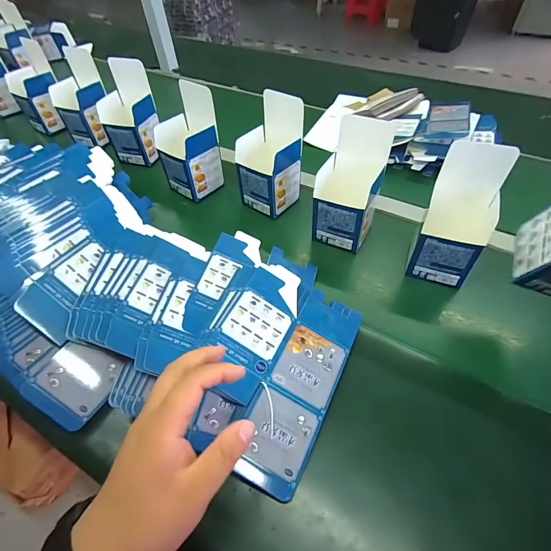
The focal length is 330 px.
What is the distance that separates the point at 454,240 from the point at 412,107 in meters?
0.472

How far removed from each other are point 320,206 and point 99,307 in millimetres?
338

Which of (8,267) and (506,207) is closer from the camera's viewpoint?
(8,267)

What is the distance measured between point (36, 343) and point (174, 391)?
272 millimetres

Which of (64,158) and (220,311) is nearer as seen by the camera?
(220,311)

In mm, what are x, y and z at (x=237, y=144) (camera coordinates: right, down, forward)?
(-66, -227, 573)

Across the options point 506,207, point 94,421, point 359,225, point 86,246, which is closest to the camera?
point 94,421

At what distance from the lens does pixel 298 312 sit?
43.7 centimetres

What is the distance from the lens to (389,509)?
0.332 m

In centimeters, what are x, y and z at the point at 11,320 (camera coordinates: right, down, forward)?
(-33.4, 5.7, 41.7)

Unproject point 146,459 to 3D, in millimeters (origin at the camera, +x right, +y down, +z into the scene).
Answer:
(-89, 127, 228)

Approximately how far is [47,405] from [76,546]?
8.10 inches

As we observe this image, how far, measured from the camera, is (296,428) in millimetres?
365

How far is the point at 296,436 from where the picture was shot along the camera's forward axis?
36.0cm

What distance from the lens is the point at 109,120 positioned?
693 millimetres

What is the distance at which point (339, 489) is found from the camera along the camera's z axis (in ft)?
1.141

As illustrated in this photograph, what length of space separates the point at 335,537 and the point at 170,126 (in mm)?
664

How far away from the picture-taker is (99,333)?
386 mm

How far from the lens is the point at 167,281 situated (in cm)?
43.4

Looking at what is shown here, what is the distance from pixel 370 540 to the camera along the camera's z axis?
0.321 metres

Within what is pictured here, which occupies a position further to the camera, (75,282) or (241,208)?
(241,208)

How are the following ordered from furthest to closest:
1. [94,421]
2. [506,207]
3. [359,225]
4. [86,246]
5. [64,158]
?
[506,207]
[64,158]
[359,225]
[86,246]
[94,421]

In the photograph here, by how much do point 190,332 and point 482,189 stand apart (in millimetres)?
416
